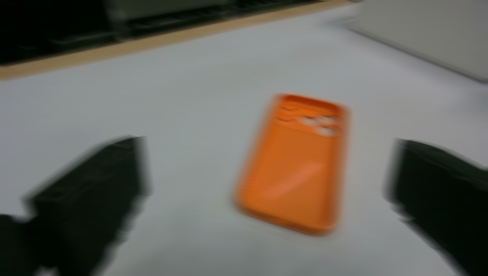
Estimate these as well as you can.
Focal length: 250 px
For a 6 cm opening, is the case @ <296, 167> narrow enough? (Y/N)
N.
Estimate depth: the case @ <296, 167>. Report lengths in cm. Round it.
22 cm.
